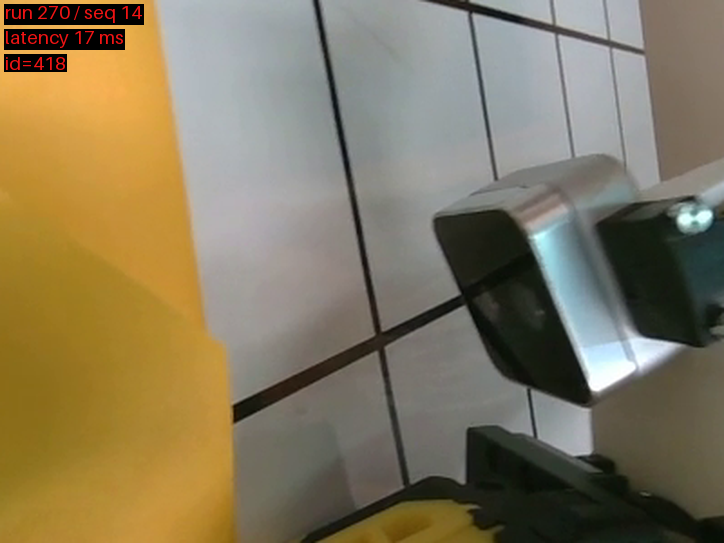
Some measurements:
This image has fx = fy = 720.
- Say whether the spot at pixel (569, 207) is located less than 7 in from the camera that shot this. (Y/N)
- Y
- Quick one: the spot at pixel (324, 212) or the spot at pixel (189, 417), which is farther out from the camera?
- the spot at pixel (324, 212)
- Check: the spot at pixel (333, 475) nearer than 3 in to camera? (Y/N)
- N
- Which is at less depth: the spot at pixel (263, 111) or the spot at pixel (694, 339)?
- the spot at pixel (694, 339)
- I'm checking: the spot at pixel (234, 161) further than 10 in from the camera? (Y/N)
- N
